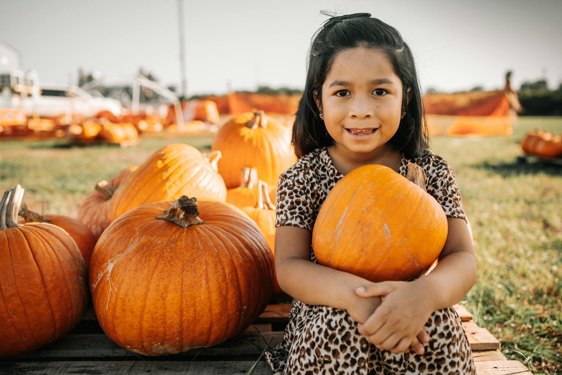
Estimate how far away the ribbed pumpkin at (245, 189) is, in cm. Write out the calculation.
Endpoints: (243, 168), (243, 207)
Real size ≈ 27.8 cm
Apparent size = 207 - 168 = 39 px
Focal length ≈ 400 px
Depth = focal length * real size / apparent size = 400 * 27.8 / 39 = 285.1 cm
